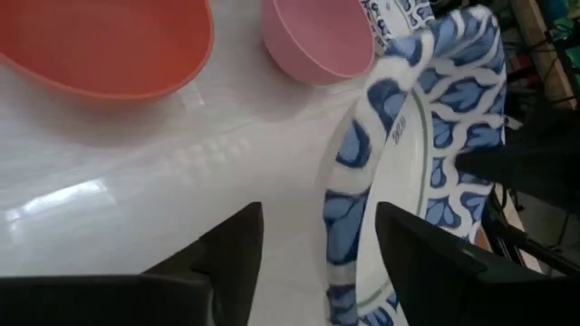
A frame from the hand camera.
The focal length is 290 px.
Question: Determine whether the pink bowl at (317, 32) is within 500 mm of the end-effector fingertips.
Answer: yes

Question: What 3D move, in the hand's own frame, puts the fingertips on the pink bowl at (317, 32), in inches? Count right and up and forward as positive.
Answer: (0.9, 3.6, 13.9)

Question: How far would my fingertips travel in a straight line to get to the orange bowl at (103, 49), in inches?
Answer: 10.0

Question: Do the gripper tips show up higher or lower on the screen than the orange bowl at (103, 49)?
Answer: lower

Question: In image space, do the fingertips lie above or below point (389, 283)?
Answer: above

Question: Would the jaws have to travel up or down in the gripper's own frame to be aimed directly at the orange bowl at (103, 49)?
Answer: up

